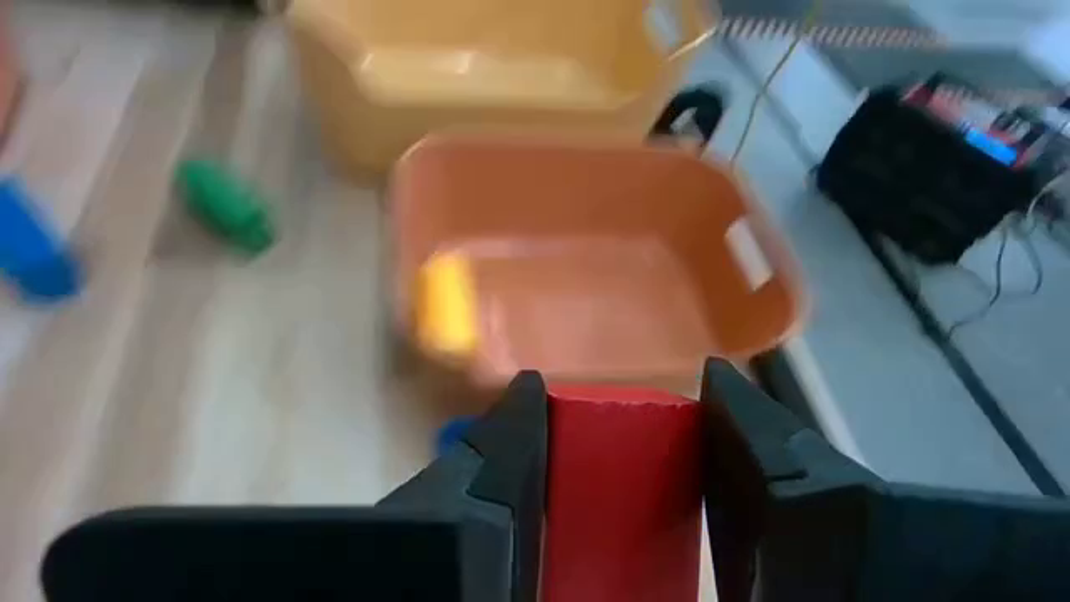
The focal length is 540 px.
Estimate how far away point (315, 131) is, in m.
0.396
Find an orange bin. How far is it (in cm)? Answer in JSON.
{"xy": [418, 66], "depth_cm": 45.8}
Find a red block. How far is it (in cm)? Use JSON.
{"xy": [626, 432], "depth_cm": 9.4}
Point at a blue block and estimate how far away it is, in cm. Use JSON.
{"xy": [39, 266], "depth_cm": 26.8}
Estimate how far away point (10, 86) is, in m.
0.344
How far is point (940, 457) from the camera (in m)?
1.379
